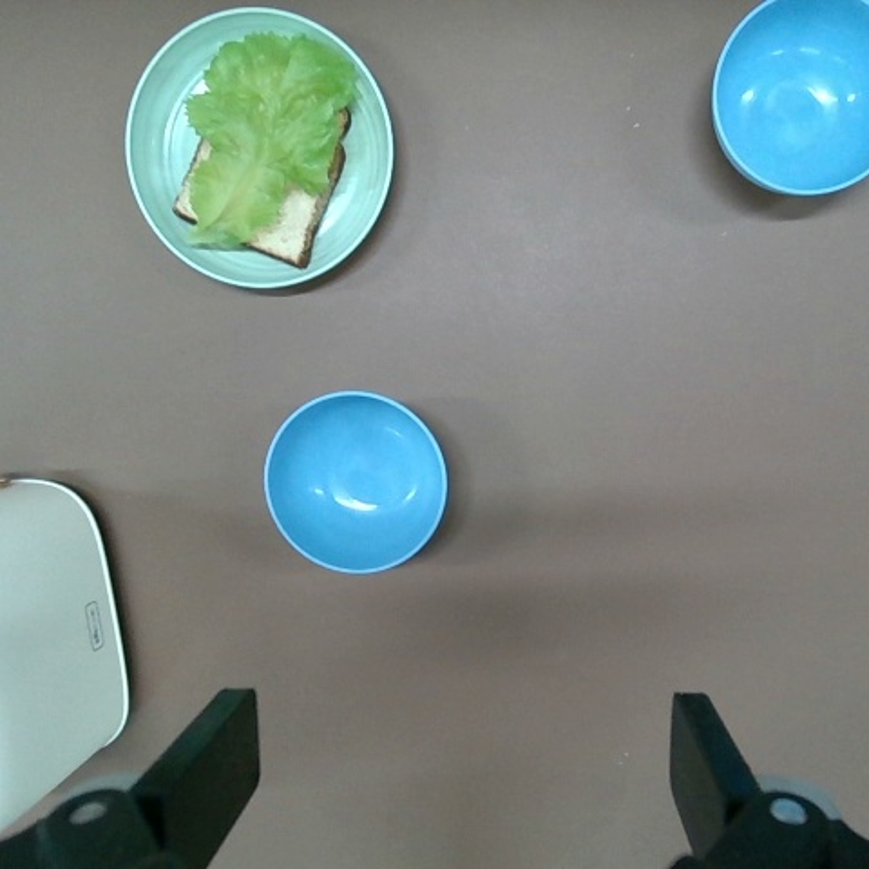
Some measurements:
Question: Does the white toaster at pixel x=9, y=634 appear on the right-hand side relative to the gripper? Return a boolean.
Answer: False

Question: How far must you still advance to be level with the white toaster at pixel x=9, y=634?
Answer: Looks like 29.0 centimetres.

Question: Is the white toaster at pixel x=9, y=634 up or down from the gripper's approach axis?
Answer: Move down.

